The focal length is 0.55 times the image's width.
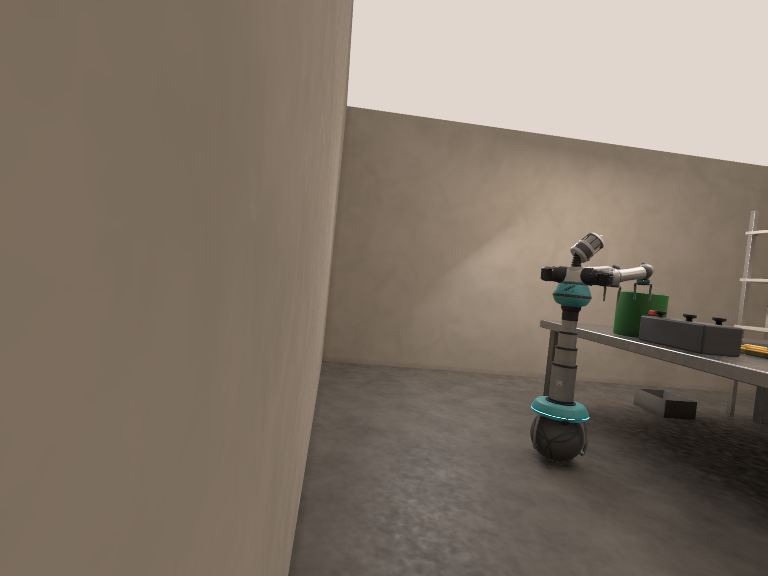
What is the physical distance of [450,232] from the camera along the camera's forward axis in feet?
18.046

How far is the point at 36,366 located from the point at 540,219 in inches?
235.49

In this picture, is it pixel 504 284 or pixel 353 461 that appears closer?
pixel 353 461

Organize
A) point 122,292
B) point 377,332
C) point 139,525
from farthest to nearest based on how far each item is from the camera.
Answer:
point 377,332, point 139,525, point 122,292

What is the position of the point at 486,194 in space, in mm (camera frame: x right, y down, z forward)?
(1309, -1194, 5533)

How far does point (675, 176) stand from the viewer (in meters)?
5.806

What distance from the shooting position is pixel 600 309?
576.2 centimetres

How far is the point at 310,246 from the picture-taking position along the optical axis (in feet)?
3.446

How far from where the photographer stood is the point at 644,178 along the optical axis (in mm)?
5759

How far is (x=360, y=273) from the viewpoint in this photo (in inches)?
212.44

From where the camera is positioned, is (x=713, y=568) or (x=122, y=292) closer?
(x=122, y=292)

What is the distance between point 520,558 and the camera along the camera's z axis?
5.976 ft

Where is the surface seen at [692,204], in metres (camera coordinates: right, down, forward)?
(4.166, -1.127, 5.849)

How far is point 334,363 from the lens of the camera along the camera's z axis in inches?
208.63

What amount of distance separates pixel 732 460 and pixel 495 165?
12.615ft

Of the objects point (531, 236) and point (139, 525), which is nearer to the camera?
point (139, 525)

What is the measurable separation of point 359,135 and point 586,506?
14.762ft

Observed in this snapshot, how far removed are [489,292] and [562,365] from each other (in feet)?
9.111

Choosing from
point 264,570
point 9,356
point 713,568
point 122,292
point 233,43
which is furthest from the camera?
point 713,568

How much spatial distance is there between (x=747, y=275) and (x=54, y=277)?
593.6 centimetres

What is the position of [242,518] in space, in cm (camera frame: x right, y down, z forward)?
(-13.9, 22.7, 42.6)

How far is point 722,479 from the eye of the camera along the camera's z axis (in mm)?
2889

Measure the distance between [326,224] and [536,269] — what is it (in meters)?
4.243
